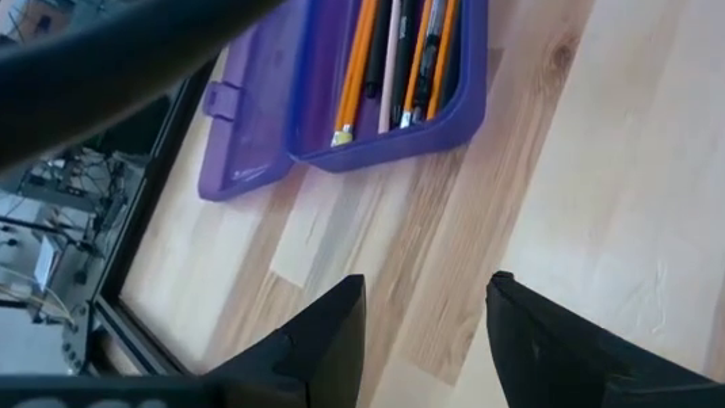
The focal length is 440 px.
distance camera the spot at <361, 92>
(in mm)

327 mm

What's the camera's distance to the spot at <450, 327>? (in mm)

228 mm

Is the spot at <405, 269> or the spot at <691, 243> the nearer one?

the spot at <691, 243>

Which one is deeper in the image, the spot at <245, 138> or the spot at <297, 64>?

the spot at <245, 138>

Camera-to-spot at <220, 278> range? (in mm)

374 mm

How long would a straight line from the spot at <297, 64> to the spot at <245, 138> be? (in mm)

110 mm

